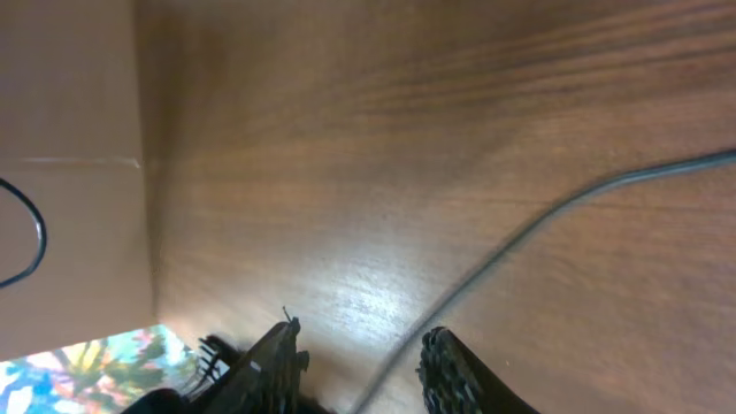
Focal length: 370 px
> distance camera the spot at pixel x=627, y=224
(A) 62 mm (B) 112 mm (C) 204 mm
C
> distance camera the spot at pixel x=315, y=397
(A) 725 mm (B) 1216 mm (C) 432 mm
C
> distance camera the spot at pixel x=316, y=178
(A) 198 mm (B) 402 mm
B
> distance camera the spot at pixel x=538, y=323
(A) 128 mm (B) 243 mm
B
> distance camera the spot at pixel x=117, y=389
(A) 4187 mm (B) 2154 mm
B
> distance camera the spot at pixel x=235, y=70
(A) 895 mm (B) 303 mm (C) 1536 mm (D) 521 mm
D
